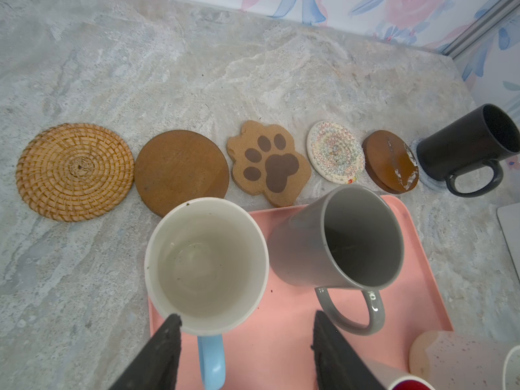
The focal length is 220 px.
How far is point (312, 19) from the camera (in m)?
0.463
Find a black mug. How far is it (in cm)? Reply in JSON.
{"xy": [481, 138], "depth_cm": 31.8}
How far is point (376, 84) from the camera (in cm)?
44.4
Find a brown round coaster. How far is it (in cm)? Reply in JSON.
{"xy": [182, 169], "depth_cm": 26.1}
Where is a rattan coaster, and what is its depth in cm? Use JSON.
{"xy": [76, 163], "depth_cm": 23.5}
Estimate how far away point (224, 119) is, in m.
0.314
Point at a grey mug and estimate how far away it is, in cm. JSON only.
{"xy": [336, 245], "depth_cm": 25.0}
